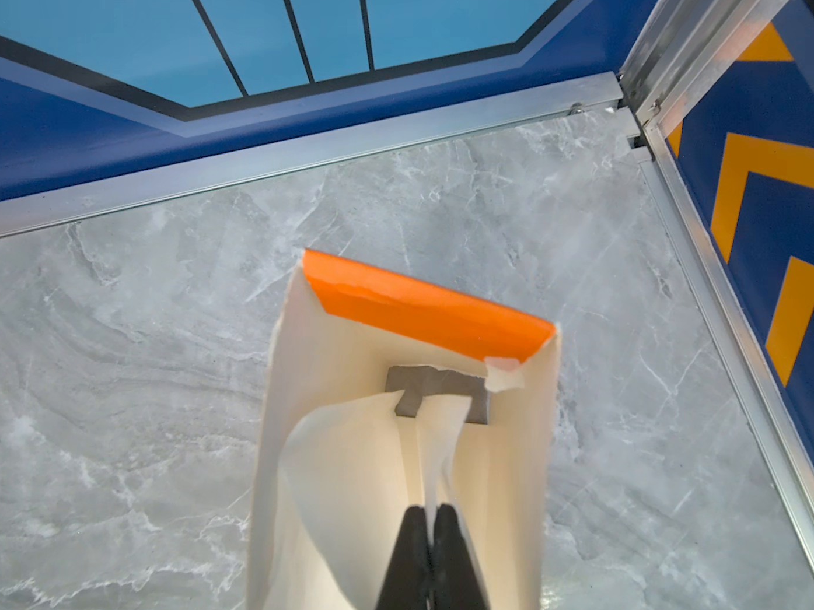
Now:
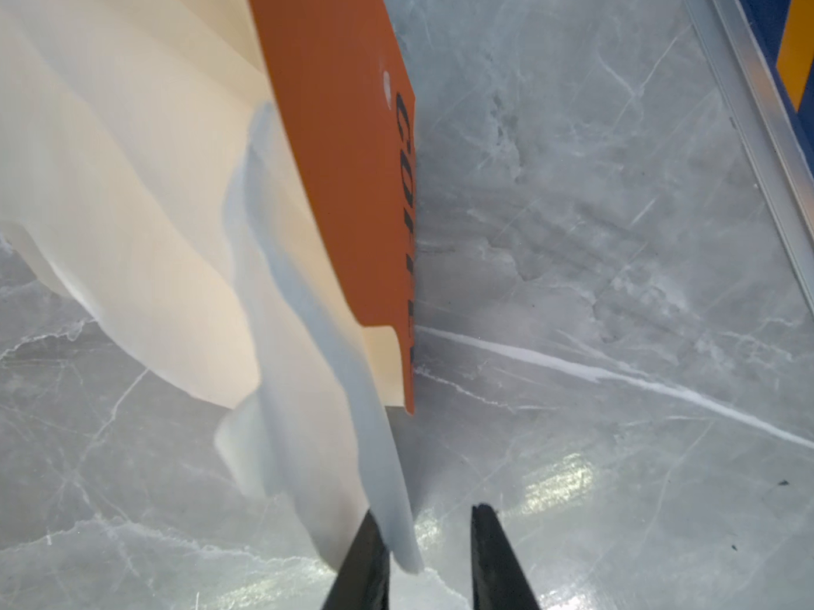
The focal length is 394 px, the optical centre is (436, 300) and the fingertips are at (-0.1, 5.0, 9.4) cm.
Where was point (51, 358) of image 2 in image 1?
out of view
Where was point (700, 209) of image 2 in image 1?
[729, 503]
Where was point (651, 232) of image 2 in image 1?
[690, 521]
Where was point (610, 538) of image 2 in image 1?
out of view
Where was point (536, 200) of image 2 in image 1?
[593, 481]
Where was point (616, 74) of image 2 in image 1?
[655, 374]
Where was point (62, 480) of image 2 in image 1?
out of view
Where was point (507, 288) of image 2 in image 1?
[568, 566]
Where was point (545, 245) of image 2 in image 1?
[601, 526]
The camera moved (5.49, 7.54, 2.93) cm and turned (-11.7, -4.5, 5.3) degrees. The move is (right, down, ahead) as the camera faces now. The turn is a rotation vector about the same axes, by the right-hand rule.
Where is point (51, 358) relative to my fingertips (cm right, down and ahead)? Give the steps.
Same point in image 1: out of view, so can't triangulate
Depth ≈ 17.4 cm
Right of the camera ≈ -17.0 cm
Down from the camera ≈ 2.4 cm
From the fingertips = (right, down, depth) − fingertips = (-17.0, 2.4, 17.4) − (-0.1, 5.0, 9.4) = (-16.9, -2.6, 8.0) cm
Would the fingertips close on that exact spot? no
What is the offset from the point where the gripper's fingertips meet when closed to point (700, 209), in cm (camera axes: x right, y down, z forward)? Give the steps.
Same point in image 1: (729, 503)
Lens distortion: small, but non-square pixels can throw off triangulation
Depth ≈ 16.6 cm
Right of the camera ≈ 11.2 cm
Down from the camera ≈ -3.6 cm
From the fingertips = (right, down, depth) − fingertips = (11.2, -3.6, 16.6) − (-0.1, 5.0, 9.4) = (11.3, -8.6, 7.2) cm
Would the fingertips close on that exact spot? no
